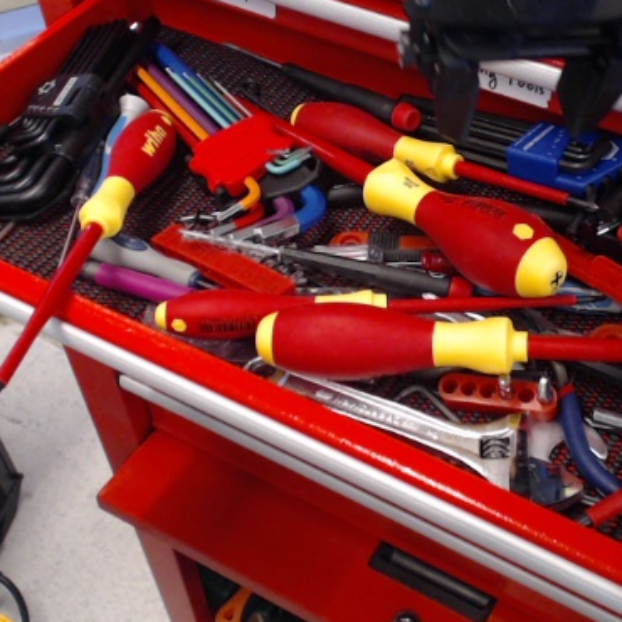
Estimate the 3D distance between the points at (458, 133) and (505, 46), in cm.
4.3
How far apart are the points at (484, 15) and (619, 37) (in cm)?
5.8
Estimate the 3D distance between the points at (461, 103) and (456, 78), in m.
0.02
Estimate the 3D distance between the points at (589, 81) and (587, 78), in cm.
0.2
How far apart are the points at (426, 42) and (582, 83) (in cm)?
7.6
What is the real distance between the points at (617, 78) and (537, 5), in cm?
5.5
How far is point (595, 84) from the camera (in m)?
0.39
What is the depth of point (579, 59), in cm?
40.7
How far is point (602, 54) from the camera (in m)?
0.38
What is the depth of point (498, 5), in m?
0.35
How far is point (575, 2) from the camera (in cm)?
34.3
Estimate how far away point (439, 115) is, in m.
0.38
